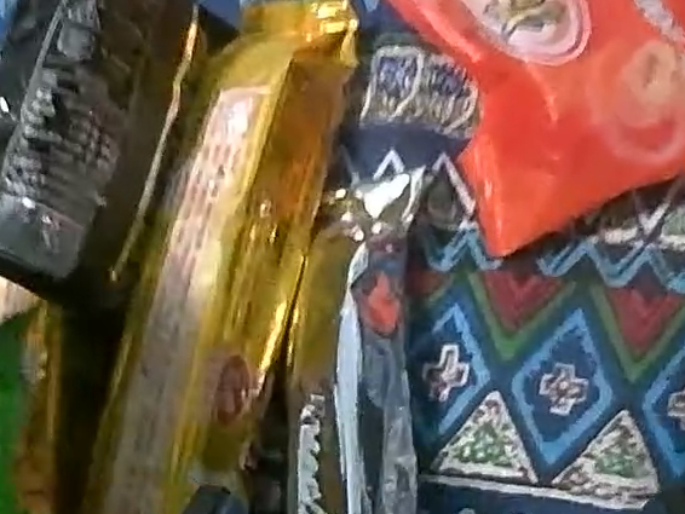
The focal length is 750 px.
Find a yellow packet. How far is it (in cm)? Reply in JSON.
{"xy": [239, 209], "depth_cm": 18.4}
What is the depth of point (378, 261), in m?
0.19
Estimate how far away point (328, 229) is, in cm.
20.5
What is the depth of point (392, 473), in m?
0.17
